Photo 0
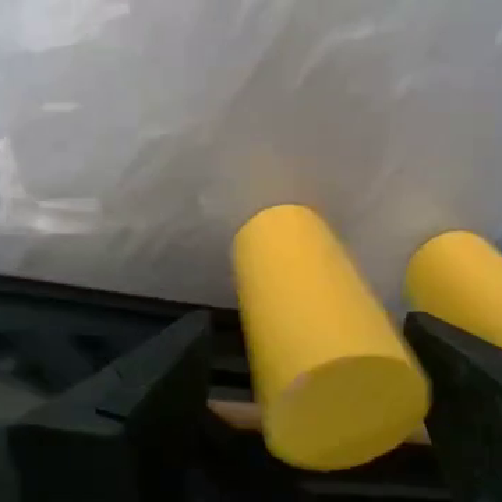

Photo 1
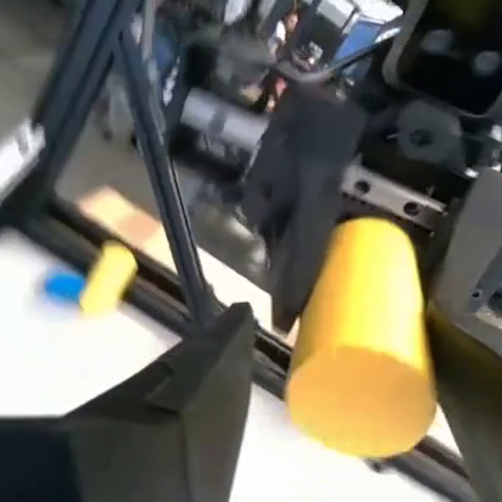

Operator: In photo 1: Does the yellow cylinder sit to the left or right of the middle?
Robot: right
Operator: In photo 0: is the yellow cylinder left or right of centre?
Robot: right
